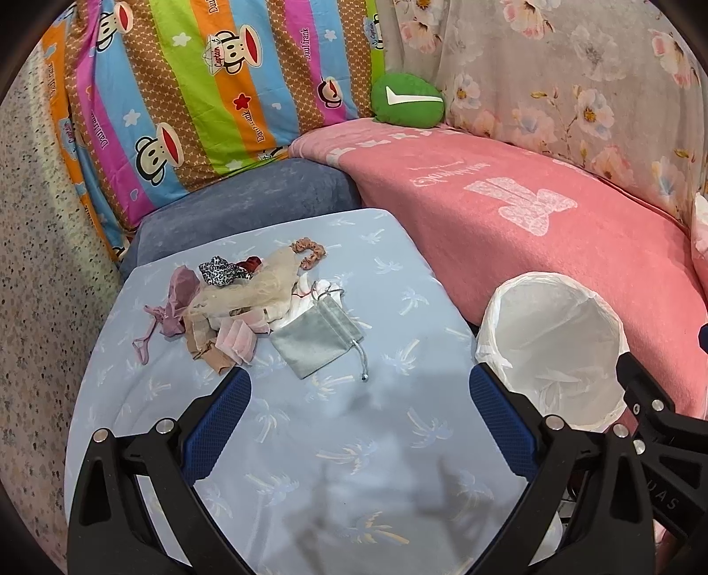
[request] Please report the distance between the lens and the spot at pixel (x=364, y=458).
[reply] 8.9 inches
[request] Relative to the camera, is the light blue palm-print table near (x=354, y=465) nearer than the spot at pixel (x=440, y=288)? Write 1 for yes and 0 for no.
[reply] 1
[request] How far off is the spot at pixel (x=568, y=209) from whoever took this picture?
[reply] 18.5 inches
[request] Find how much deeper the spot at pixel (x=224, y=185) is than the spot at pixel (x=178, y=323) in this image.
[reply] 21.8 inches
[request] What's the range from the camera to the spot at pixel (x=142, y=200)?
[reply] 28.2 inches
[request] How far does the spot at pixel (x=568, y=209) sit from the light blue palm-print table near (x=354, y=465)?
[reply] 25.6 inches
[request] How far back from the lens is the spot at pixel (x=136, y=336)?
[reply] 14.2 inches
